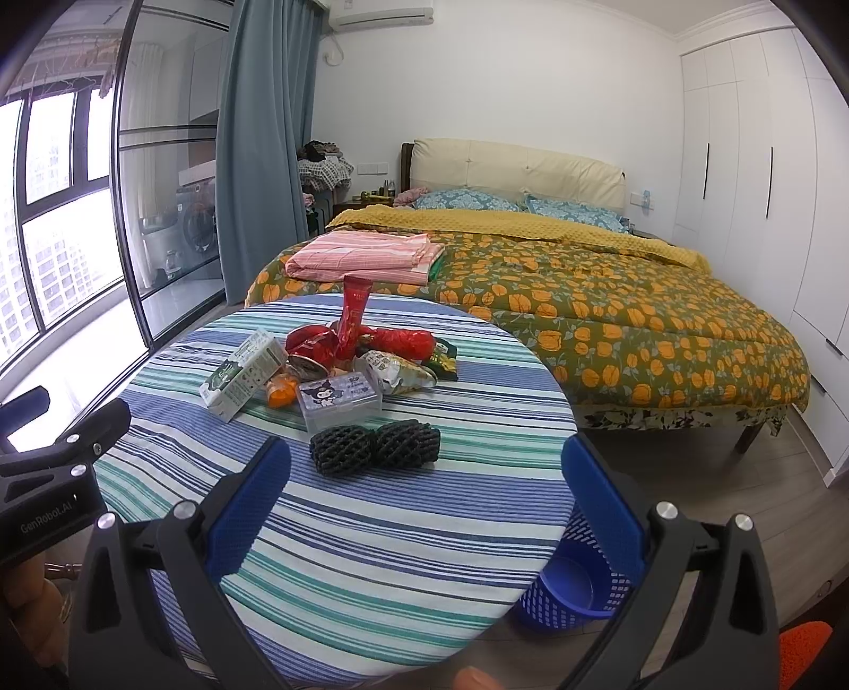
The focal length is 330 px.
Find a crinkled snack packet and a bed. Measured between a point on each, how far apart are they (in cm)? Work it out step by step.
Crinkled snack packet: at (396, 372), depth: about 37.0 cm
Bed: at (611, 298), depth: about 69.0 cm
Difference across the image: about 50.8 cm
Depth difference = 69.0 - 37.0 = 32.0 cm
Straight-line distance = sqrt(difference across the image^2 + depth difference^2) = sqrt(50.8^2 + 32.0^2) = 60.0 cm
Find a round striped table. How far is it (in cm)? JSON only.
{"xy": [340, 531], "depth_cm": 23.5}
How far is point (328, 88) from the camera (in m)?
1.999
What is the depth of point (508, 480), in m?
0.291
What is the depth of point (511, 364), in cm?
47.0
